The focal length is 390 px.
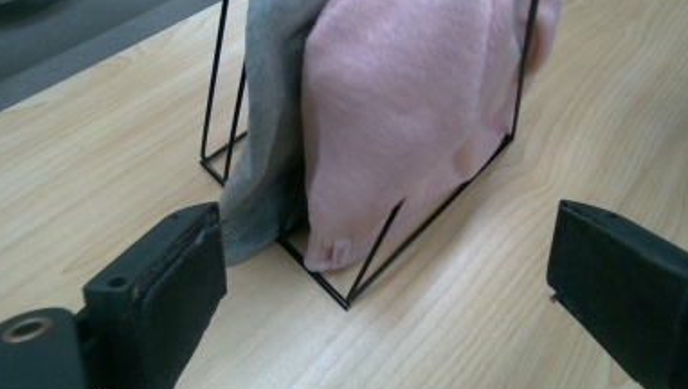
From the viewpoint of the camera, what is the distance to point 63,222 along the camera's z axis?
0.277 m

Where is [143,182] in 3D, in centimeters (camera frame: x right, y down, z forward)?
(-15.2, -0.9, 29.5)

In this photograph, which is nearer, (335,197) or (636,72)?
(335,197)

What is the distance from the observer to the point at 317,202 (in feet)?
0.650

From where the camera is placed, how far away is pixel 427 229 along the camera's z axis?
27.3 cm

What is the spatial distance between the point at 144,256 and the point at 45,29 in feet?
5.620

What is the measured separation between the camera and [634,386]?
8.58 inches

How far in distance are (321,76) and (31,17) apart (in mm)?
1740

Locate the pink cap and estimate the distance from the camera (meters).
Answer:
(404, 117), 0.148 meters

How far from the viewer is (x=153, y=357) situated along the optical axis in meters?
0.065

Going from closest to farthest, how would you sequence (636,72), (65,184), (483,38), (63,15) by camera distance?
(483,38)
(65,184)
(636,72)
(63,15)

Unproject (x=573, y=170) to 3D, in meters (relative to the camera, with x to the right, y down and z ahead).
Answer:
(0.177, -0.019, 0.299)

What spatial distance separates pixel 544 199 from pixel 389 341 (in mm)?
156

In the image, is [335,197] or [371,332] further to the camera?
[371,332]

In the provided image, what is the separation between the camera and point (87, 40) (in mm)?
1310

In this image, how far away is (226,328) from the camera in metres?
0.238

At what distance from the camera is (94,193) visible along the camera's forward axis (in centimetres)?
29.0

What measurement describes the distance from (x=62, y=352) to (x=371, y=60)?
0.126m
